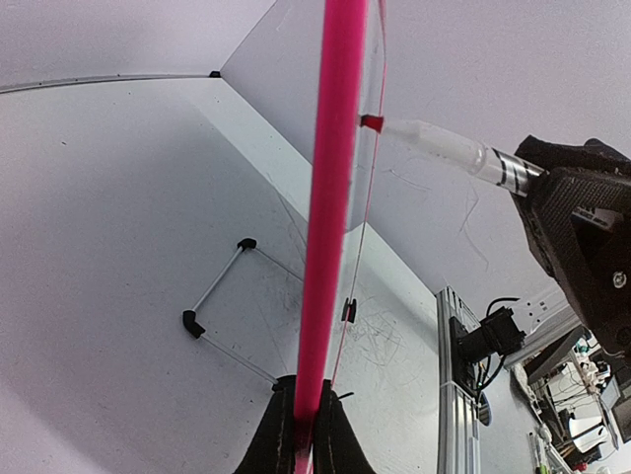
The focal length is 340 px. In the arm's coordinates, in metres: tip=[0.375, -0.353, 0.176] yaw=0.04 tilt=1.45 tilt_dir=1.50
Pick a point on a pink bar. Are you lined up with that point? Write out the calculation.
Pink bar: pixel (345, 15)
Going straight down, the gripper lands at: (147, 468)
Error right in the image ≈ -0.059 m, after correcting for the viewing angle (in raw pixels, the point is right of the landing spot)
Error up in the image ≈ -0.001 m
Image right, in the arm's axes = (cos(yaw), sin(yaw)) = (cos(0.04), sin(0.04)) = (0.999, 0.040)
Image up, in the arm's axes = (-sin(yaw), cos(yaw)) = (-0.040, 0.999)
Move = error right × image right + error up × image up = -0.059 × (0.999, 0.040) + (-0.001) × (-0.040, 0.999) = (-0.059, -0.003) m
Goal = tip + move = (0.375, -0.353) + (-0.059, -0.003) = (0.316, -0.356) m
Length of the move = √((-0.059)² + (-0.003)²) = 0.059 m
Lined up (within 0.02 m)? 0.059 ≥ 0.02, so no
